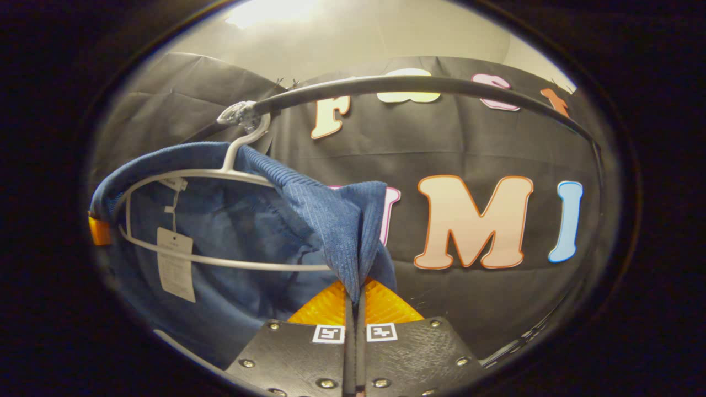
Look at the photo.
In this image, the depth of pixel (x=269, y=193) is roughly 6.5 in.
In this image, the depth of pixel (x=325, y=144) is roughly 27.3 in.
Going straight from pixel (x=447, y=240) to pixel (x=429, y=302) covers 9.2 in.
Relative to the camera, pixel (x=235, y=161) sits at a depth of 5.8 in.
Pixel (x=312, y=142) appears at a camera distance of 28.6 in.
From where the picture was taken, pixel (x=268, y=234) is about 7.1 in away.
